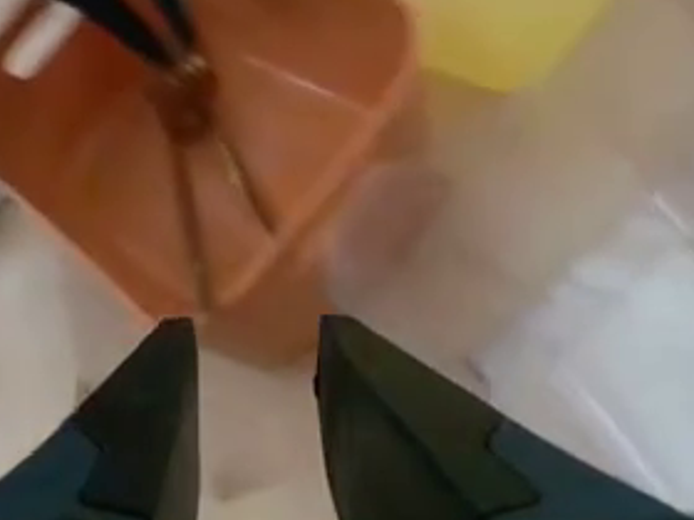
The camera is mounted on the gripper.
- In this picture, how far from the camera is the surface at 204,21 in inches?
- 15.0 inches.
- The surface at 251,501 closer than the surface at 430,498? Return a boolean.
- false
- If I'm looking through this camera, how far away is the surface at 231,474 in inches?
- It's about 11.8 inches away.
